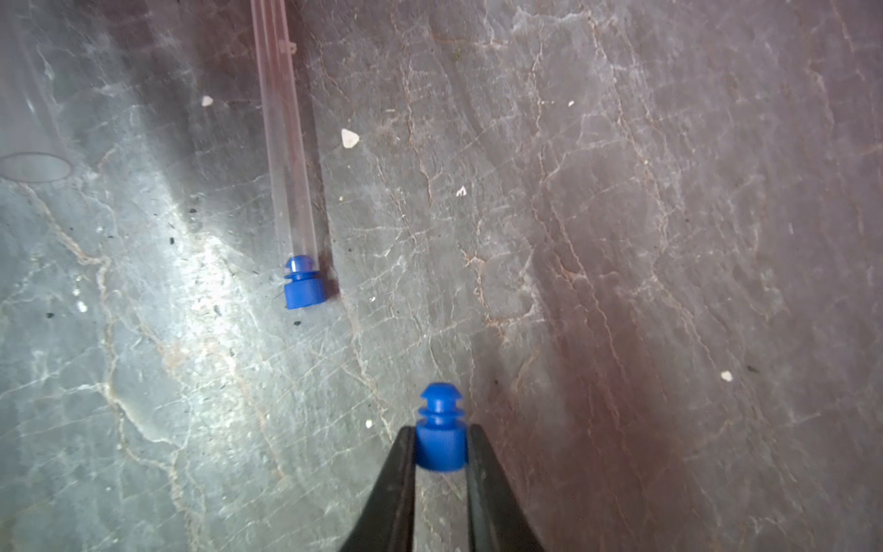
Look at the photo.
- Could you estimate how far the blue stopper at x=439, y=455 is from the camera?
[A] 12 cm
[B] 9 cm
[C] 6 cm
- B
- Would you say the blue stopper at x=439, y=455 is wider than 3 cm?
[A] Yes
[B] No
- B
